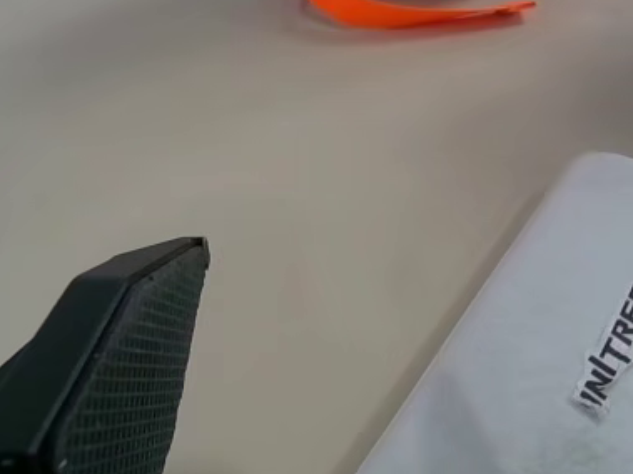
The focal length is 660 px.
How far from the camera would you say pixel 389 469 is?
15.3cm

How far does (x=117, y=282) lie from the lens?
0.257 feet

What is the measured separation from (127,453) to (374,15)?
12.64 inches

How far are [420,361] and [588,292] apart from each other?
2.06 inches

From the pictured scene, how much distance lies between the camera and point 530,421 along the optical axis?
6.11 inches

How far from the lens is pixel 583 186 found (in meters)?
0.22

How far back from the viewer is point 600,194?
21.2 centimetres

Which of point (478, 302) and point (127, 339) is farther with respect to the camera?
point (478, 302)

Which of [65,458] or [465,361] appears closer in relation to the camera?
[65,458]

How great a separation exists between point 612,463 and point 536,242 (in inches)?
2.95

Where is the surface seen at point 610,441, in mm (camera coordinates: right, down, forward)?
(68, 48, 148)

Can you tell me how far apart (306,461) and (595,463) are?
0.07 m

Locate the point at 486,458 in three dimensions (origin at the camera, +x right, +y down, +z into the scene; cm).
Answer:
(4.0, 5.1, 15.0)

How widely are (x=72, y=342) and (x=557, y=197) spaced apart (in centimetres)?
18.1

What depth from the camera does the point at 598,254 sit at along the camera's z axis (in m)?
0.19

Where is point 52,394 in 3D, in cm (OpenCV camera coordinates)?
(-2.4, 1.5, 6.4)

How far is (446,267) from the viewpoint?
0.721 feet

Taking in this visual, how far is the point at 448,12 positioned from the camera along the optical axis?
35.0 centimetres

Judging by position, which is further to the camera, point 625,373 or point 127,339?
point 625,373

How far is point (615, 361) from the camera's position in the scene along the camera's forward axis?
0.538ft
